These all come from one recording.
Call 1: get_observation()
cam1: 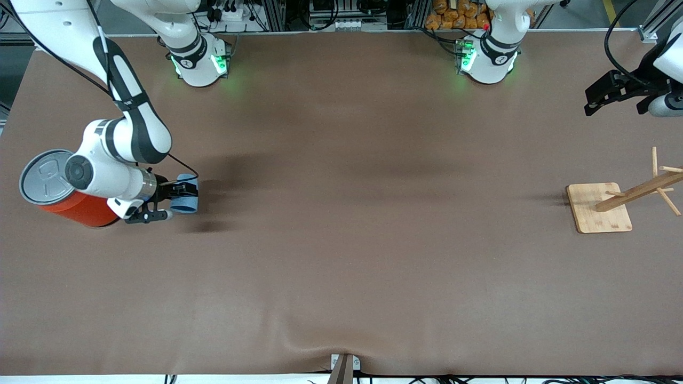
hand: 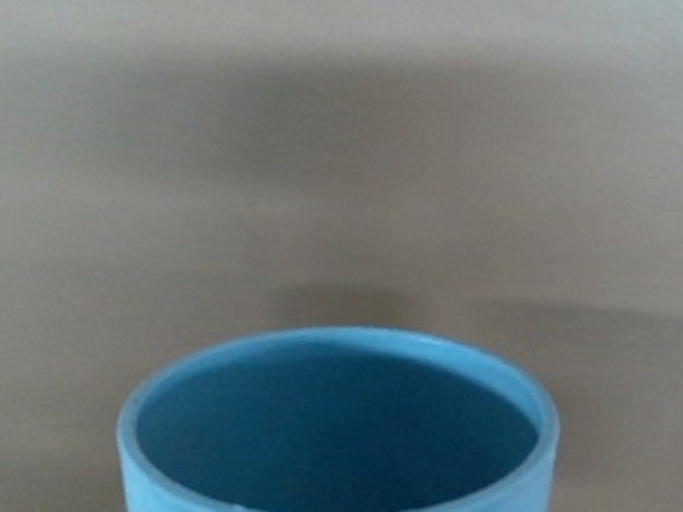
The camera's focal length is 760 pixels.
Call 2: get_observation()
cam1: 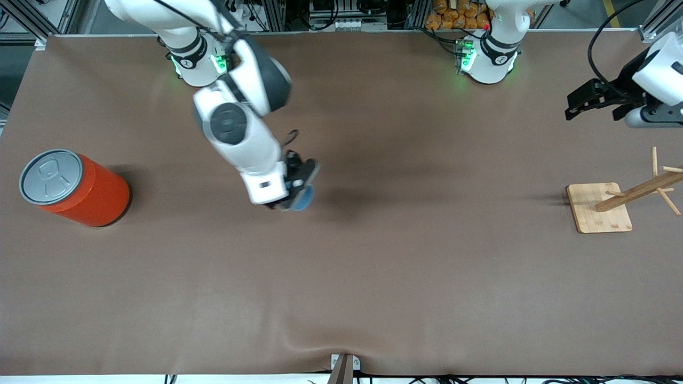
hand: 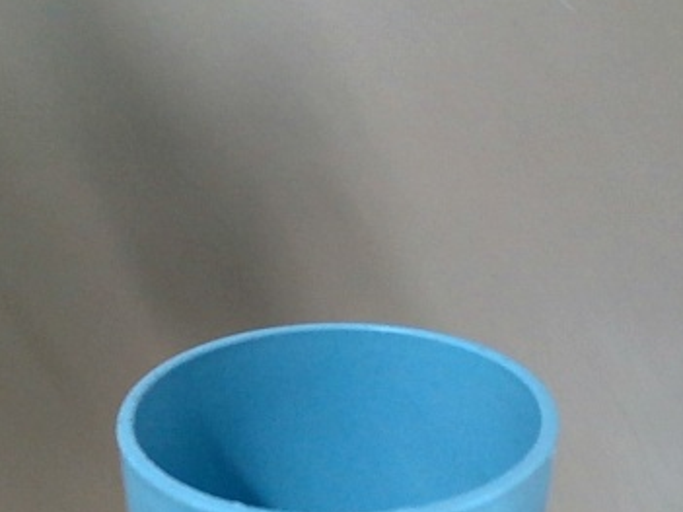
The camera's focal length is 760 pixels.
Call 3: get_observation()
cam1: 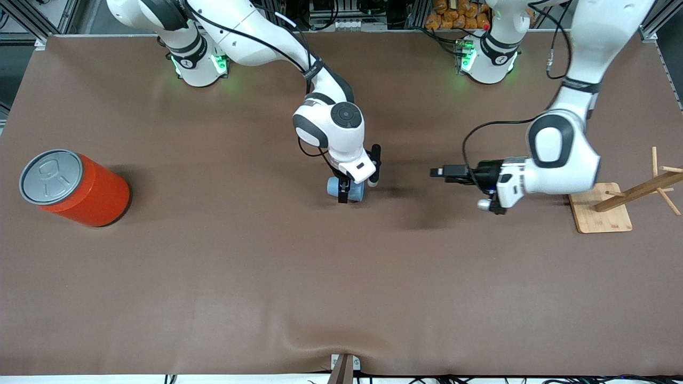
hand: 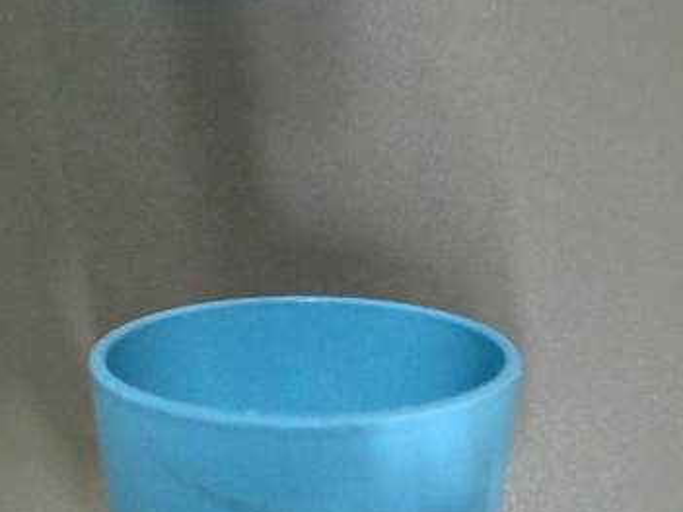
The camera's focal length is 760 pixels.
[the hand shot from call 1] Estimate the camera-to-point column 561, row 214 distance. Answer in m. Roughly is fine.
0.19 m
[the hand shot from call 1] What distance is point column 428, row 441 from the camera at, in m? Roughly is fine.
0.16 m
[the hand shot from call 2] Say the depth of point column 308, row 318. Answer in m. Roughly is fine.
0.35 m
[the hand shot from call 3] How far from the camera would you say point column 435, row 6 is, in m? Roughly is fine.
0.16 m
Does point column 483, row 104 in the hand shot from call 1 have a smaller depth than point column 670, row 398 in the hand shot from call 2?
yes
